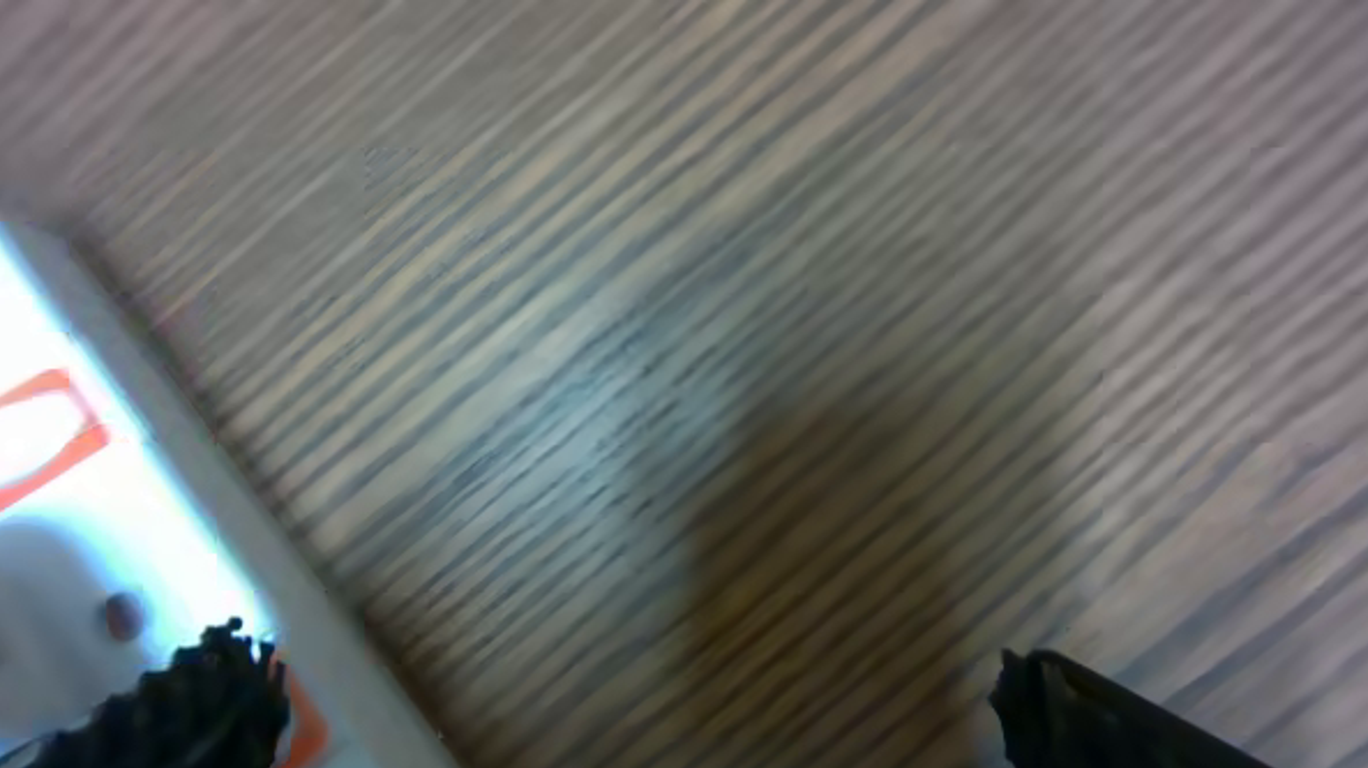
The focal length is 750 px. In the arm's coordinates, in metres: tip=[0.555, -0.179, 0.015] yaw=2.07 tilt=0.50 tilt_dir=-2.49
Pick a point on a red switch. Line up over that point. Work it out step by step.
Red switch: pixel (12, 439)
Spot straight below the gripper: (665, 641)
Gap right in the image ≈ -0.091 m
Gap up in the image ≈ 0.031 m
Image right, in the arm's axes = (cos(yaw), sin(yaw)) = (cos(2.07), sin(2.07)) = (-0.479, 0.878)
Image up, in the arm's axes = (-sin(yaw), cos(yaw)) = (-0.878, -0.479)
Move = gap right · image right + gap up · image up = -0.091 · (-0.479, 0.878) + 0.031 · (-0.878, -0.479) = (0.016, -0.095) m
Goal = tip + move = (0.555, -0.179) + (0.016, -0.095) = (0.571, -0.274) m
Length of the move = √(0.016² + (-0.095)²) = 0.096 m
Lined up before moving (within 0.02 m)? 0.096 ≥ 0.02, so no
